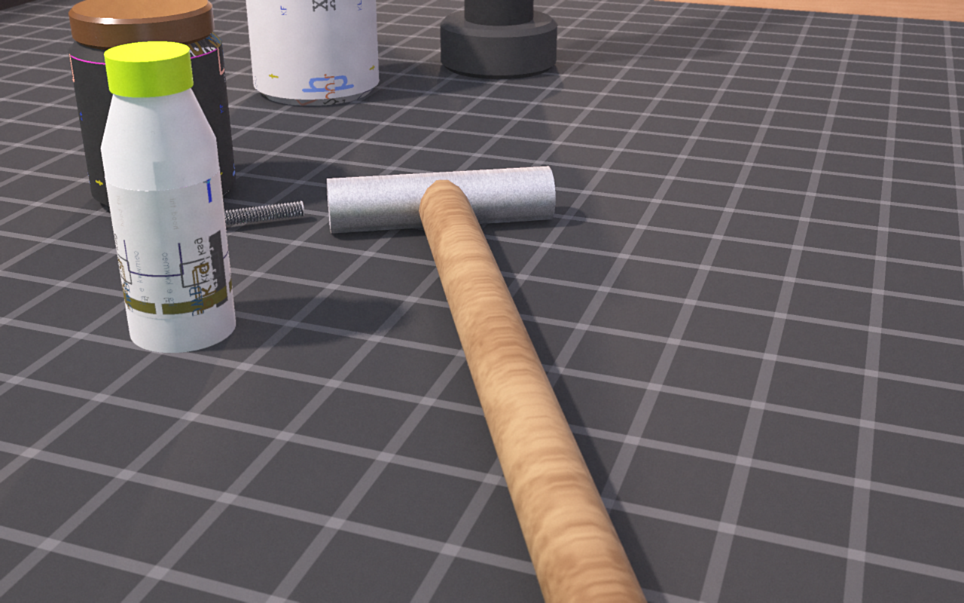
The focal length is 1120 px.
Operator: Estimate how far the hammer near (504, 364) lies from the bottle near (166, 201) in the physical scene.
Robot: Approximately 14.1 cm
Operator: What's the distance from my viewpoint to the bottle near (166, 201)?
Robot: Approximately 41.2 cm
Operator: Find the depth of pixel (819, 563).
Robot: Approximately 32.6 cm
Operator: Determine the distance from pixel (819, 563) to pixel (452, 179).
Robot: Approximately 27.9 cm
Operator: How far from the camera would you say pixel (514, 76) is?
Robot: Approximately 80.2 cm
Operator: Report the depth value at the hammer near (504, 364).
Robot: Approximately 38.1 cm
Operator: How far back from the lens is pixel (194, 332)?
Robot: Approximately 43.8 cm
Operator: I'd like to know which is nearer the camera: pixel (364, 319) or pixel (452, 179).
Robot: Pixel (364, 319)
